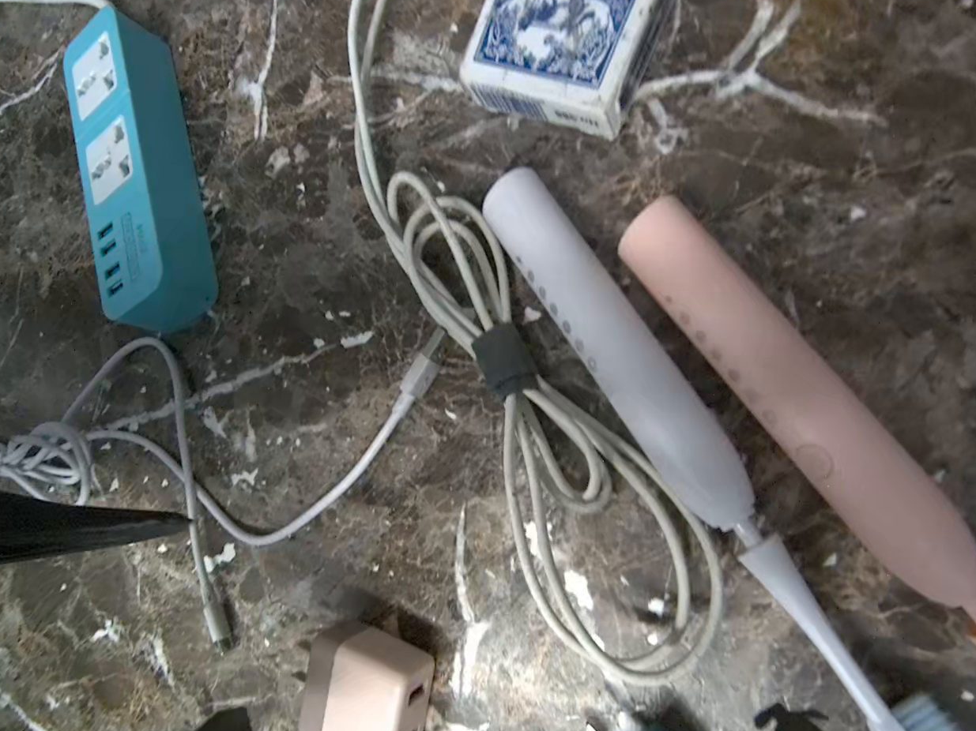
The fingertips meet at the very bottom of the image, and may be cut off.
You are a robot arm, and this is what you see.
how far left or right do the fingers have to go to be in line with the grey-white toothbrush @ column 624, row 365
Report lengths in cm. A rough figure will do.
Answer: 4 centimeters right
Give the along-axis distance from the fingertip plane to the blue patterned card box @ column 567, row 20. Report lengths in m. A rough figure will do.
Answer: 0.17 meters
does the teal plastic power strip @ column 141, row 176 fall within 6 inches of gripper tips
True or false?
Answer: False
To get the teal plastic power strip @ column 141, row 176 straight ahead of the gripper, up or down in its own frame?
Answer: Up
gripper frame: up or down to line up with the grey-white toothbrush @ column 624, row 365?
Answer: Up
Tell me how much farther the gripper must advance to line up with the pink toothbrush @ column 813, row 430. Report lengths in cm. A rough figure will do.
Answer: 7 centimeters
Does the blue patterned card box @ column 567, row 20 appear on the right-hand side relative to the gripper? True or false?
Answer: True
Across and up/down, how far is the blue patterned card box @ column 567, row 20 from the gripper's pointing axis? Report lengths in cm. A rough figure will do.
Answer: 2 centimeters right, then 12 centimeters up
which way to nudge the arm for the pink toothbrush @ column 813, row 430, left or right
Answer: Right
